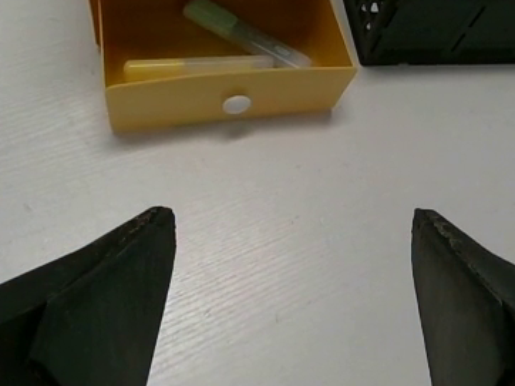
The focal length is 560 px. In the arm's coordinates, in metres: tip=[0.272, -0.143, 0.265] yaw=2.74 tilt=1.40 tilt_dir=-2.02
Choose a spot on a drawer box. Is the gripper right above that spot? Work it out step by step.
Drawer box: at (140, 23)
Going straight down, the gripper lands at: (203, 368)
Offset right in the picture ≈ -0.080 m
Offset up in the picture ≈ 0.268 m
Picture right, in the arm's axes = (cos(yaw), sin(yaw)) = (cos(2.74), sin(2.74)) = (-0.920, 0.391)
Picture up, in the arm's axes = (-sin(yaw), cos(yaw)) = (-0.391, -0.920)
Move = offset right × picture right + offset up × picture up = -0.080 × (-0.920, 0.391) + 0.268 × (-0.391, -0.920) = (-0.031, -0.278) m
New position = tip + move = (0.272, -0.143) + (-0.031, -0.278) = (0.241, -0.421) m
Distance to move = √((-0.031)² + (-0.278)²) = 0.280 m
Lined up (within 0.02 m)? 0.280 ≥ 0.02, so no
